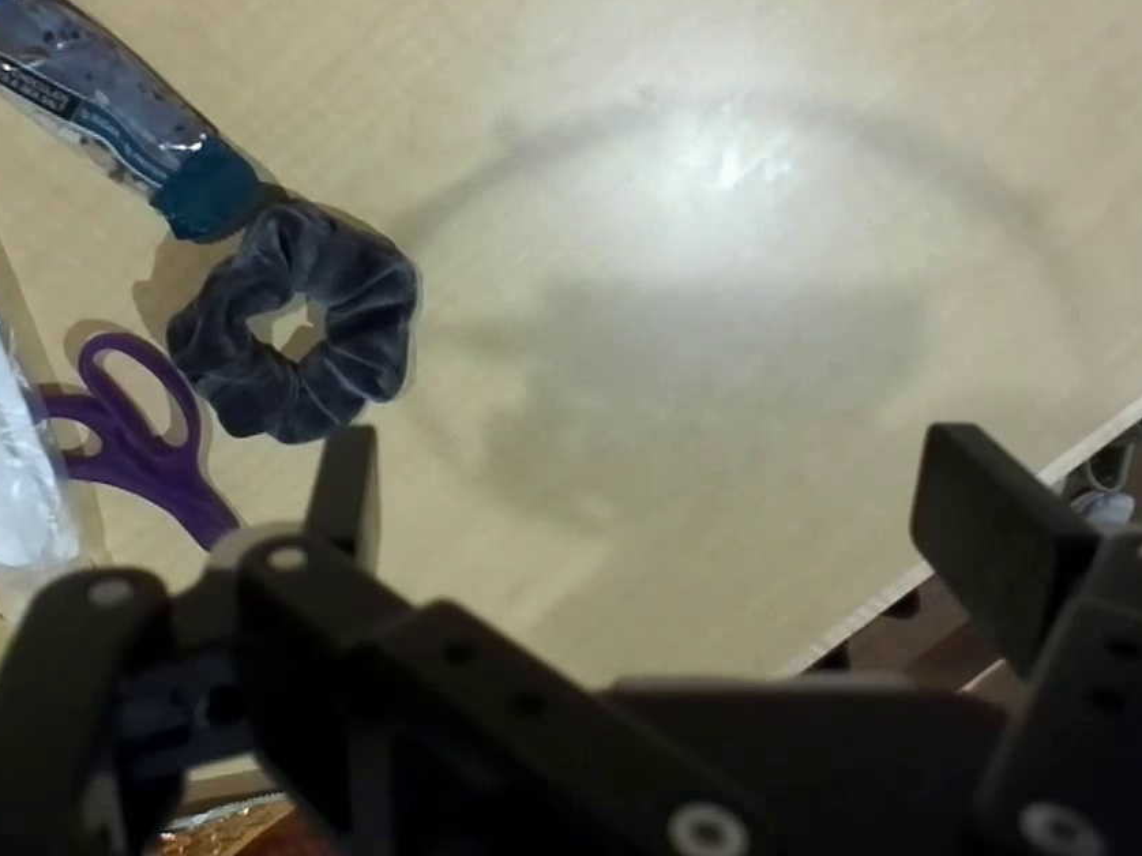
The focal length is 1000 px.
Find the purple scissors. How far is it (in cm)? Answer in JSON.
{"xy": [160, 473], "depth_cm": 42.5}
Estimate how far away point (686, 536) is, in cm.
50.6
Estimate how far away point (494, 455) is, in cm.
46.1
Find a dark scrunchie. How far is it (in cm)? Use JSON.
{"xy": [363, 321], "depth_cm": 40.1}
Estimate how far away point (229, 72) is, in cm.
35.6
